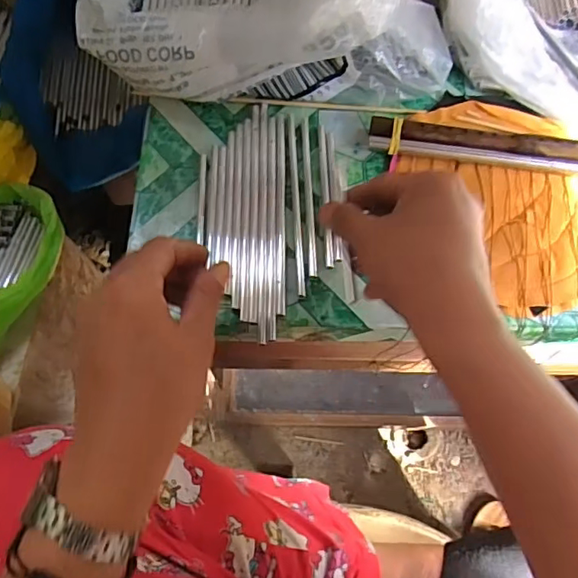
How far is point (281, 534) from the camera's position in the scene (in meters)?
0.437

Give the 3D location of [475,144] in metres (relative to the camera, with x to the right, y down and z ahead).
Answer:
(0.144, -0.112, 0.420)

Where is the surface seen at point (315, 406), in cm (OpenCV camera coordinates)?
(4.2, 18.7, 86.7)

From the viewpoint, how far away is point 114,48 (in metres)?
0.406

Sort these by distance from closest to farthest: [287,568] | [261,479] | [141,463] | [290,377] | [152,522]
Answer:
[141,463], [152,522], [287,568], [261,479], [290,377]

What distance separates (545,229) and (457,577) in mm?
291

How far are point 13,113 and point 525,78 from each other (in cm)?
49.4

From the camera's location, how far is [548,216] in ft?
1.334

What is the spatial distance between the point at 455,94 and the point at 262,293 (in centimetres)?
23.9

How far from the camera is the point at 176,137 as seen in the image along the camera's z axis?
43.5cm

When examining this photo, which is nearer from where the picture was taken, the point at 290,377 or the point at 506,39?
the point at 506,39

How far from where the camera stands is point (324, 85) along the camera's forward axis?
0.442 m

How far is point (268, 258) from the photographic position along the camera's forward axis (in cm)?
39.4

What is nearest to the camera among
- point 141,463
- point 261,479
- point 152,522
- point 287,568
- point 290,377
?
point 141,463

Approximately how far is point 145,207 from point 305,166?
0.421 ft

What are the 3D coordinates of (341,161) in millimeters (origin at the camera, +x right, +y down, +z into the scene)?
(42, -102, 428)

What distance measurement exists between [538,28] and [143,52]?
312mm

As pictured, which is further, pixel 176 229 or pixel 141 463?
pixel 176 229

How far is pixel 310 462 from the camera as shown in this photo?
3.005 feet

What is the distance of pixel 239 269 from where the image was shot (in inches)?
15.36

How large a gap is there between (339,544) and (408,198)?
1.009 feet

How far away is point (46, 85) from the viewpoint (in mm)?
595

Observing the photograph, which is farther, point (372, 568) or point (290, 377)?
point (290, 377)
